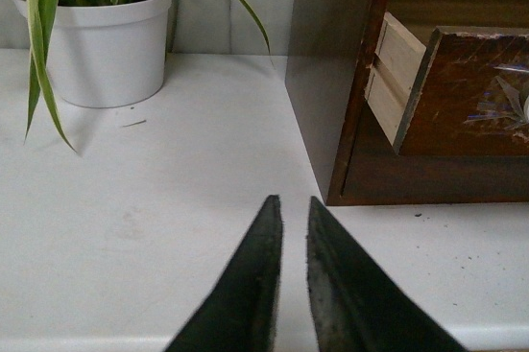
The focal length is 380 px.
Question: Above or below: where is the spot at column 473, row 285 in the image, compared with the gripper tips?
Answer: below

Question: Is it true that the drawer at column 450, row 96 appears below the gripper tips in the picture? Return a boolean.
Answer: false

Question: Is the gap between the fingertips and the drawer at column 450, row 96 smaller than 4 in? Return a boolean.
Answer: false

